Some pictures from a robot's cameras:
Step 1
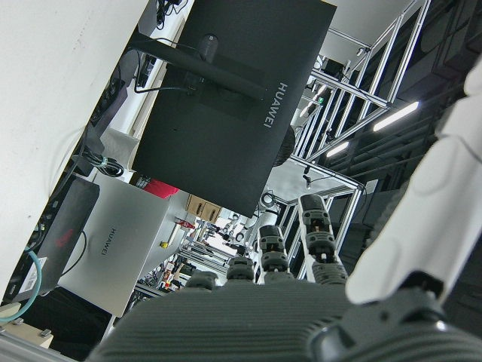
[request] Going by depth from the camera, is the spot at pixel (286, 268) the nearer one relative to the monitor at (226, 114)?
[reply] yes
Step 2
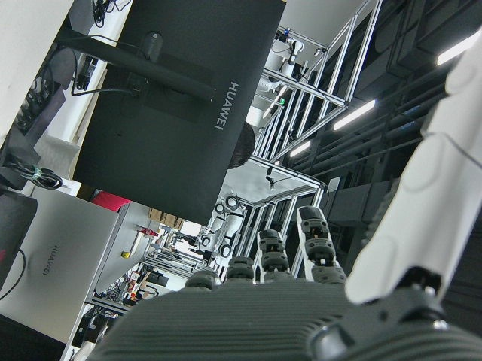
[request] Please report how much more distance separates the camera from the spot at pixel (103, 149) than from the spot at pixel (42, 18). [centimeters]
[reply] approximately 25.4 cm
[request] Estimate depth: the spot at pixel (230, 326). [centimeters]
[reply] approximately 8.5 cm
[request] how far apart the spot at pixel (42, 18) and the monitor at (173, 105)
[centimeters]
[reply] approximately 29.8 cm
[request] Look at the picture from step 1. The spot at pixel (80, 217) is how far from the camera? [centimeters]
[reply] approximately 79.7 cm
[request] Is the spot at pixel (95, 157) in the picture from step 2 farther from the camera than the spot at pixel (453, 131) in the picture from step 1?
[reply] yes
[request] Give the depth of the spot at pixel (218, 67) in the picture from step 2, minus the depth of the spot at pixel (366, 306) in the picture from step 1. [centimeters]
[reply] 67.2 cm
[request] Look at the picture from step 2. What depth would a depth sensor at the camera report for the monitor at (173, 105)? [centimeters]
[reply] approximately 75.1 cm
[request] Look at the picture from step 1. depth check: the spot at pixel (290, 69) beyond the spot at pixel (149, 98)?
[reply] no
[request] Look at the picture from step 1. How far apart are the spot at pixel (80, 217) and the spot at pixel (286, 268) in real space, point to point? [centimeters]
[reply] approximately 70.4 cm
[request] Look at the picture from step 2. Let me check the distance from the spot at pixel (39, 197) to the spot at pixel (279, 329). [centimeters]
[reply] approximately 87.3 cm
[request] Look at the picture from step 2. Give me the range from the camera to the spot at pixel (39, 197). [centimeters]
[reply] approximately 81.2 cm
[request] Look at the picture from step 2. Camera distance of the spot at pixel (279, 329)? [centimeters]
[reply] approximately 8.4 cm
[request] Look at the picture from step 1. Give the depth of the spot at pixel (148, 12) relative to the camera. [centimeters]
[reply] approximately 73.9 cm
